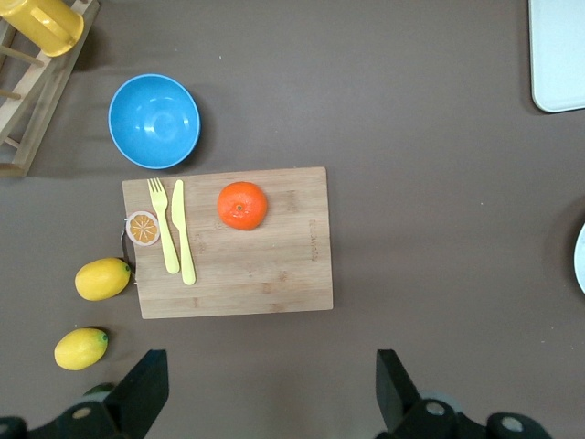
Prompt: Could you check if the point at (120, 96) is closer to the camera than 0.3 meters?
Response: no

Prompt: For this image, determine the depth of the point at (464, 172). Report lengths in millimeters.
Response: The point at (464, 172) sits about 567 millimeters away.

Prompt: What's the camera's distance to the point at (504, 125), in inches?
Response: Approximately 22 inches.

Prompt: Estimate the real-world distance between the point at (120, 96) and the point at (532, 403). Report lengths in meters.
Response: My estimate is 0.85 meters.

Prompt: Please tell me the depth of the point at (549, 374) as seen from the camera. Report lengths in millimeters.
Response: Depth: 618 millimeters.

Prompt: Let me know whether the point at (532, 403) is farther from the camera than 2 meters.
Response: no

